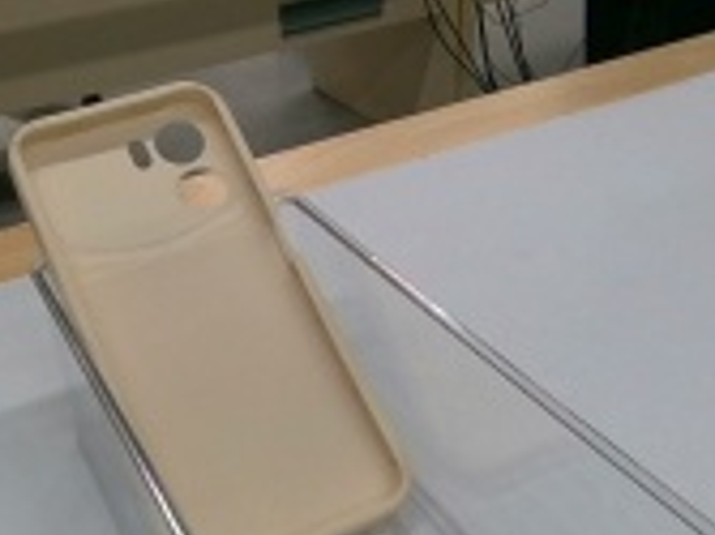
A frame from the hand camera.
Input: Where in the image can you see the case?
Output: <207, 348>
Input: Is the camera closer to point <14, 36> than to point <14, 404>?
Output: No
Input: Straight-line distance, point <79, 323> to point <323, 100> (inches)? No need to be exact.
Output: 82in
